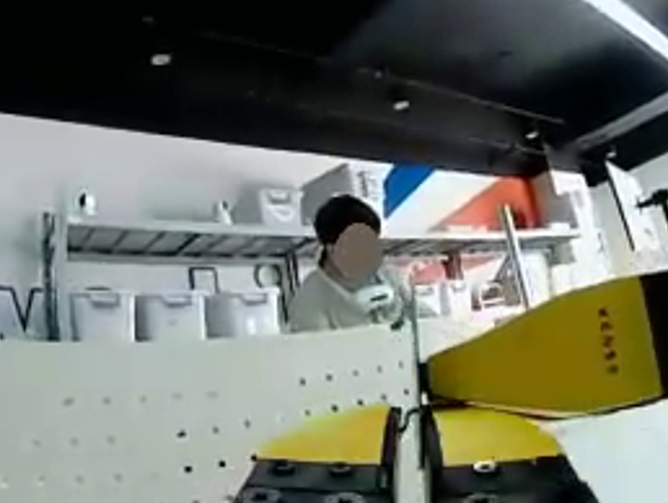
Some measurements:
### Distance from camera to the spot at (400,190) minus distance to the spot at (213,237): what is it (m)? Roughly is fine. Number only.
1.6

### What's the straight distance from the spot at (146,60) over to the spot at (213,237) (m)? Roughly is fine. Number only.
1.0

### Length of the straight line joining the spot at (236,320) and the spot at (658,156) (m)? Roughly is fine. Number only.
4.7

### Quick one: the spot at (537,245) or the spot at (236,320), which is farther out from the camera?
spot at (537,245)

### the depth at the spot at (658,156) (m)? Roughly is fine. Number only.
5.0

